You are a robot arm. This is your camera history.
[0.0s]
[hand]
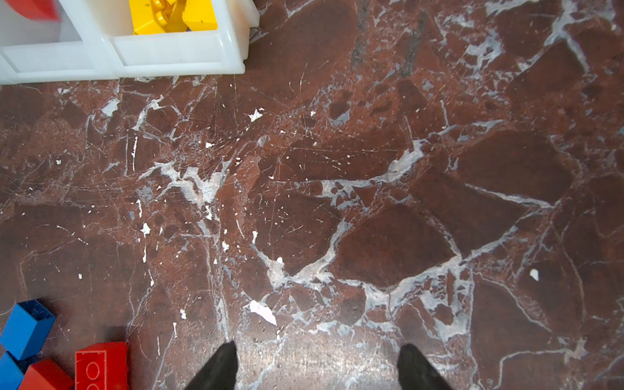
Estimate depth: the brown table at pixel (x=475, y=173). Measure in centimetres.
19.5 cm

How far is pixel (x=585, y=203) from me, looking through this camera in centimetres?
17.8 cm

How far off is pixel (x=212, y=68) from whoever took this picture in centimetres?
21.5 cm

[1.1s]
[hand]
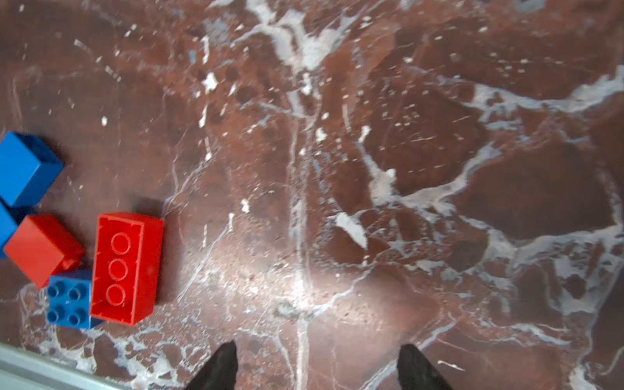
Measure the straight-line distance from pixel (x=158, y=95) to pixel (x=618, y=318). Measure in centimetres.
32.4 cm

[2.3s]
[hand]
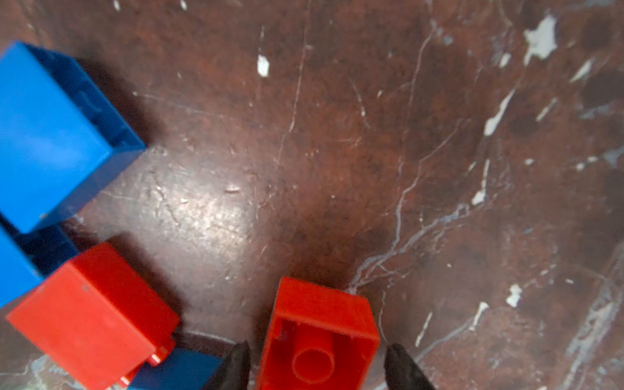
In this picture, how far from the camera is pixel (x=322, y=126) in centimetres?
8.5 cm

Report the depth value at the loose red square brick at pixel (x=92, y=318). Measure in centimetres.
8.3 cm

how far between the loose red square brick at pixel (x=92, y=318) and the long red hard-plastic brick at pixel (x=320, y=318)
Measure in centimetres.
7.3 cm

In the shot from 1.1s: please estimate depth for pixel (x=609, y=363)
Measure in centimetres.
15.6 cm

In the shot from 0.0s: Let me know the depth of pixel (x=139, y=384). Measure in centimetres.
22.9 cm

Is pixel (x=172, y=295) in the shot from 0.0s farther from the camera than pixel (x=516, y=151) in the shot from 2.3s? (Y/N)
Y

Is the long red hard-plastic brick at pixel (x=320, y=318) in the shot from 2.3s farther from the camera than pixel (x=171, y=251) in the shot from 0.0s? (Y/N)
N

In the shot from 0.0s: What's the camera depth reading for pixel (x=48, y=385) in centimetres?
23.0 cm

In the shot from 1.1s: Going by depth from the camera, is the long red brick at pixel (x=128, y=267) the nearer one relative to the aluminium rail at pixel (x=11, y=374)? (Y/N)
Y

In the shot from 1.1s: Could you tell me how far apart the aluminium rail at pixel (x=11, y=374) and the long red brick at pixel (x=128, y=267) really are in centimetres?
15.7 cm

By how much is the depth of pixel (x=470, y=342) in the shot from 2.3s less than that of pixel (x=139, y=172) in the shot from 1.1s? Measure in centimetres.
8.7 cm

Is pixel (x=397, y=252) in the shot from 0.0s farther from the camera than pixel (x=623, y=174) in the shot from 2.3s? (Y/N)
Y

